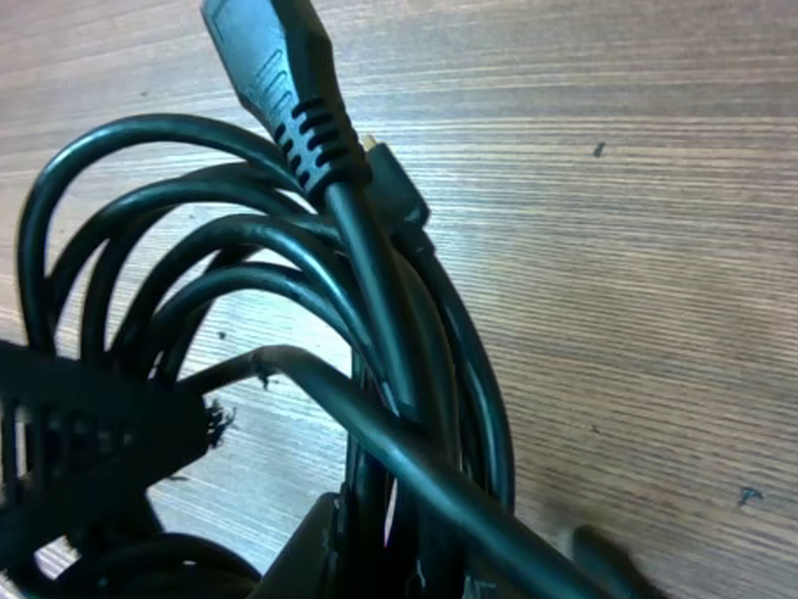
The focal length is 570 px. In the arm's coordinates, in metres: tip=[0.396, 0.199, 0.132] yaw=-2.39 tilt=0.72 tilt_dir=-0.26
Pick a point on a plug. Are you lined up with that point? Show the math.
Plug: pixel (270, 35)
Going straight down, the gripper lands at: (397, 522)
Gap right in the image: about -0.015 m
Gap up in the image: about 0.081 m
Image right, in the arm's axes = (cos(yaw), sin(yaw)) = (cos(-2.39), sin(-2.39)) = (-0.731, -0.683)
Image up, in the arm's axes = (-sin(yaw), cos(yaw)) = (0.683, -0.731)
Move = gap right * image right + gap up * image up = -0.015 * (-0.731, -0.683) + 0.081 * (0.683, -0.731) = (0.066, -0.049) m
Target = tip + move = (0.396, 0.199) + (0.066, -0.049) = (0.462, 0.150) m
Length of the move = sqrt(0.066^2 + (-0.049)^2) = 0.082 m
Lined up (within 0.02 m)? 0.082 >= 0.02, so no
